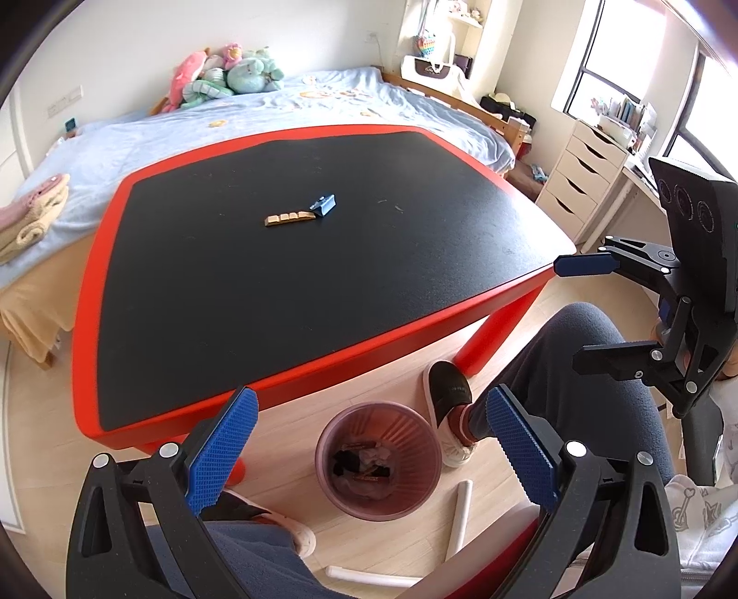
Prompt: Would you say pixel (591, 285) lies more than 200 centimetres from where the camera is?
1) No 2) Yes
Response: 1)

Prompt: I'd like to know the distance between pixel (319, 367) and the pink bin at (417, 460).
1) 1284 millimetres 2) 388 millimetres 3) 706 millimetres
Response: 2)

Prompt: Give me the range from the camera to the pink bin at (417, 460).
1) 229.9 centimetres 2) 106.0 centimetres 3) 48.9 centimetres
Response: 3)

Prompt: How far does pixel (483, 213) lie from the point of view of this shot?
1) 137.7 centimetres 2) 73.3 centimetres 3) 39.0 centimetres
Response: 3)

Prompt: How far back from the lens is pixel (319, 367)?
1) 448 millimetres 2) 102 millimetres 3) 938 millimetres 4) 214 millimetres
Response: 4)

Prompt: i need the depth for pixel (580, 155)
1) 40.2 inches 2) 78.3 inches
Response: 1)

